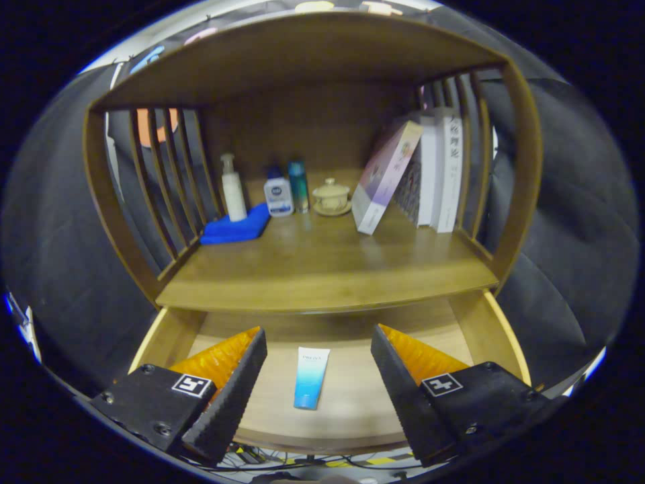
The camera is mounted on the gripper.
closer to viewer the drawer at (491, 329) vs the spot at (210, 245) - The drawer at (491, 329)
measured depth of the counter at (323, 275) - 12 inches
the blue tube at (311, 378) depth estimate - 10 inches
